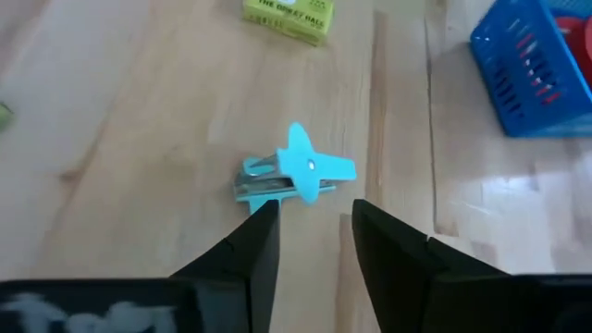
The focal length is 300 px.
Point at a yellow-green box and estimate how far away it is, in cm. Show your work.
Position in the image: (301, 18)
Endpoints: (256, 22), (330, 22)
Span in pixels = 330 - 256 = 74 px
True span ≈ 4.5 cm
Depth = focal length · true span / span in pixels = 300 · 4.5 / 74 = 18.2 cm
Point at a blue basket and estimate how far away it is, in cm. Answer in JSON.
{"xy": [537, 86], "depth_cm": 18.4}
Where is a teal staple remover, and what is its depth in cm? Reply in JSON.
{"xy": [302, 172], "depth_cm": 12.5}
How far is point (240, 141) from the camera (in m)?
0.16
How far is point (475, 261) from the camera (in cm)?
6.6
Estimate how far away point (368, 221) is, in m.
0.09
